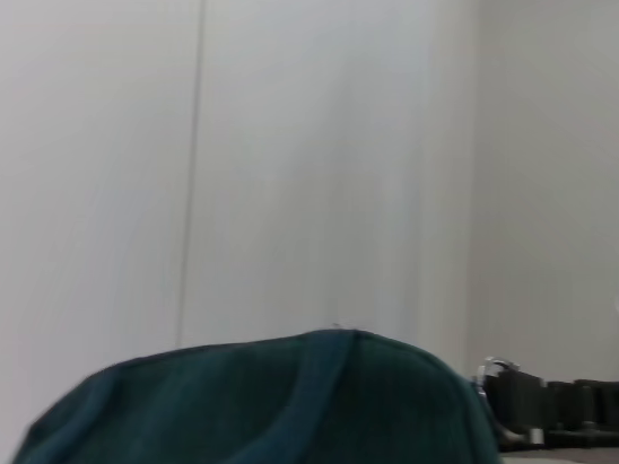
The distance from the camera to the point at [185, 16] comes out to 662 mm.
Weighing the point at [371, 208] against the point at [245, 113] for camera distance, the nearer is the point at [245, 113].
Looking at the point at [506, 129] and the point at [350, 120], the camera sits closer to the point at [350, 120].
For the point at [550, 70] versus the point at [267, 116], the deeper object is the point at [550, 70].
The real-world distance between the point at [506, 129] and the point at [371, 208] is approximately 728 mm.
